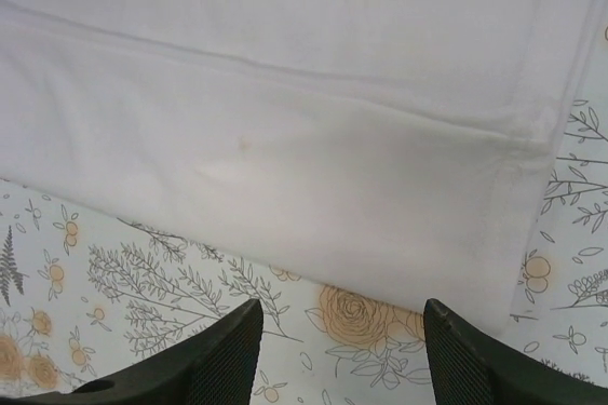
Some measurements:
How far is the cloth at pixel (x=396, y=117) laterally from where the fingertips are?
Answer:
Right by 2.4 centimetres
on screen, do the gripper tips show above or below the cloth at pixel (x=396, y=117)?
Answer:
Below
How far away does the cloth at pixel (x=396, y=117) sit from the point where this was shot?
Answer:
19.5 centimetres
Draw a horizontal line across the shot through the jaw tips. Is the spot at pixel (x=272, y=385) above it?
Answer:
No
